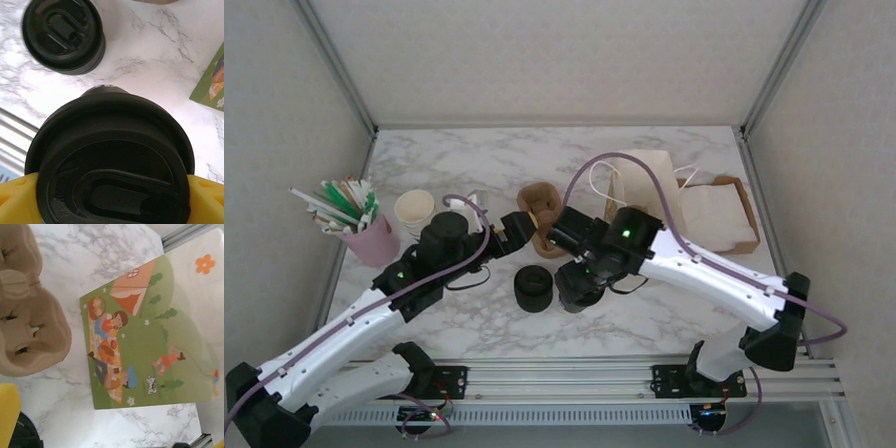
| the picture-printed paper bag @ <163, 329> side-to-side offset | right by 4.5 centimeters |
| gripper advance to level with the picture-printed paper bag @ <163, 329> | 20.6 centimeters |
